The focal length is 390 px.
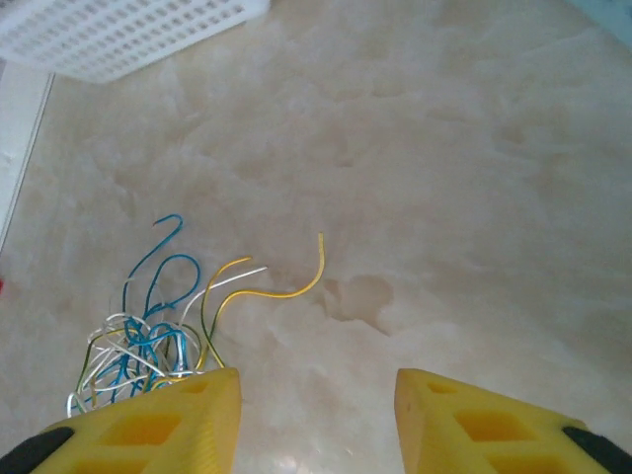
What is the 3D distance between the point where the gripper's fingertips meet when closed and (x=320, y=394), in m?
0.115

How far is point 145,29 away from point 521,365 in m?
0.307

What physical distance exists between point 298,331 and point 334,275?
3.7 centimetres

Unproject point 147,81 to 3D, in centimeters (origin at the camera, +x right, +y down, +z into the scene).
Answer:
(-14.4, -13.6, 32.8)

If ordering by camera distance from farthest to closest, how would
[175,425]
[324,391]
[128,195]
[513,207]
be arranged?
[128,195] > [324,391] > [513,207] > [175,425]

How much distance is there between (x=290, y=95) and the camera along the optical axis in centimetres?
25.1

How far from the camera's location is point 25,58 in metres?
0.281

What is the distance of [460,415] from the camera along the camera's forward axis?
70 mm

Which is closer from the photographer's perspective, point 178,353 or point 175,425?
point 175,425

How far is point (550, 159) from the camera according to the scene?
173mm

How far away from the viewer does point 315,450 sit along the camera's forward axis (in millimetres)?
195

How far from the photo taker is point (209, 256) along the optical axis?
254mm

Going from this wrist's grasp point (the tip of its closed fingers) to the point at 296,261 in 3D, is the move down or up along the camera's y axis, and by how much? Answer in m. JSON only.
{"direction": "up", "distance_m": 0.024}

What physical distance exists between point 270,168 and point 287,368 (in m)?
0.122

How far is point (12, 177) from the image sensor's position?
38.4 cm

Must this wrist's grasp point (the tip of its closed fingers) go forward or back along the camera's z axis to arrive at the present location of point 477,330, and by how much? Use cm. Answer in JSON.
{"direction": "forward", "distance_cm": 7.9}

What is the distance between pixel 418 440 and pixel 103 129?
368mm

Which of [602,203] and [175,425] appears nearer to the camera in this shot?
[175,425]

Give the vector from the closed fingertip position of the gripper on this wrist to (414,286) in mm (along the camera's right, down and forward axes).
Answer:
(47, -13, 96)

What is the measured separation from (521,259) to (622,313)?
0.041 metres

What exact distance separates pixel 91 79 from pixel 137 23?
10.3 centimetres

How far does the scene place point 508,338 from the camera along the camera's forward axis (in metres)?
0.166

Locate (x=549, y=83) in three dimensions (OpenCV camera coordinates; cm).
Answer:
(10.9, -7.4, 18.0)

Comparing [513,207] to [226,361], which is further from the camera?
[226,361]

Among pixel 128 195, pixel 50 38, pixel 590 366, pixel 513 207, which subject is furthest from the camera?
pixel 128 195

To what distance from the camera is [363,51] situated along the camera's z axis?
0.232m

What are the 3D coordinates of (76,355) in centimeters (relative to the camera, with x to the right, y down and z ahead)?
(-18.4, 8.8, 29.6)
